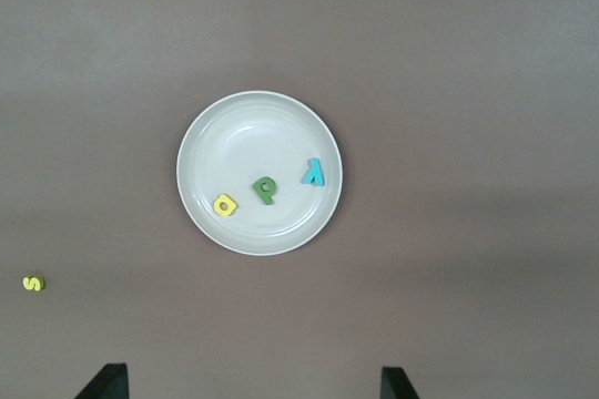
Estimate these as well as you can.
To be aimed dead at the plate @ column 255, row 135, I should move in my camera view up.
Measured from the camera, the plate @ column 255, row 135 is 0.52 meters away.
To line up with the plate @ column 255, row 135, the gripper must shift left.
